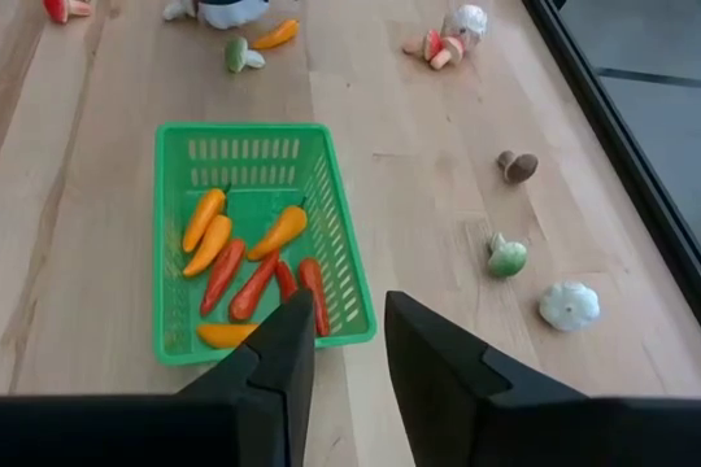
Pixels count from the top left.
Find how much the orange pepper at x=278, y=34 is above or below the end effector axis, per the wrist camera. Report lengths in m.
Answer:
up by 0.096 metres
Robot self-check: advance 0.5 metres in gripper direction; still short of the orange pepper at x=278, y=34? (Y/N)
Answer:
N
Is the target, the orange pepper at x=278, y=34, left or right of where the fingers are?
Answer:
left
